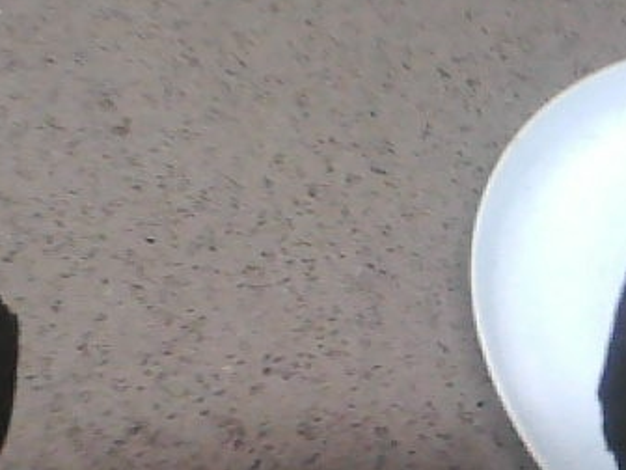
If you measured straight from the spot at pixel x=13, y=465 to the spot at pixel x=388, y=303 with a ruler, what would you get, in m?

0.118 m

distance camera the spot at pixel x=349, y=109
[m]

0.327 m

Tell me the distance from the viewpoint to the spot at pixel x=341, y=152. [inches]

12.5 in

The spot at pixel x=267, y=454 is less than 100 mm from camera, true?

nope

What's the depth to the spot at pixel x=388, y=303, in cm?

28.7 cm

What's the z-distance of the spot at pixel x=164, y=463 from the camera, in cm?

26.5 cm

